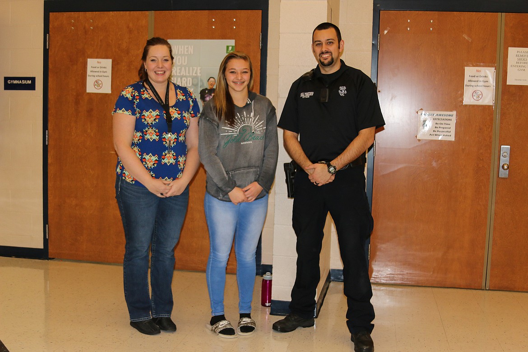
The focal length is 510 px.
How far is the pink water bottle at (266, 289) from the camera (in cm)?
342.6
